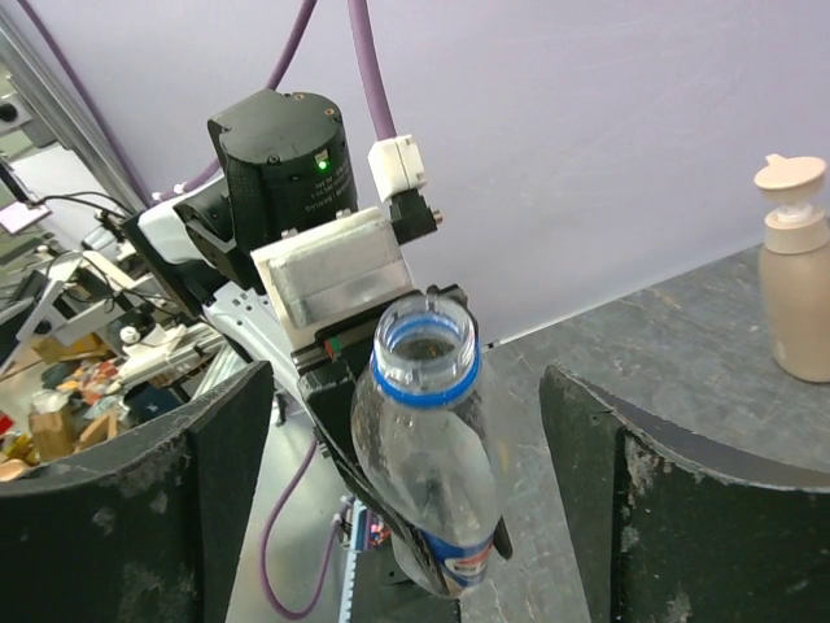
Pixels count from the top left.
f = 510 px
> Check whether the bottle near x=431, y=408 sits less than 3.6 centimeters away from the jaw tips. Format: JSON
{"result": true}
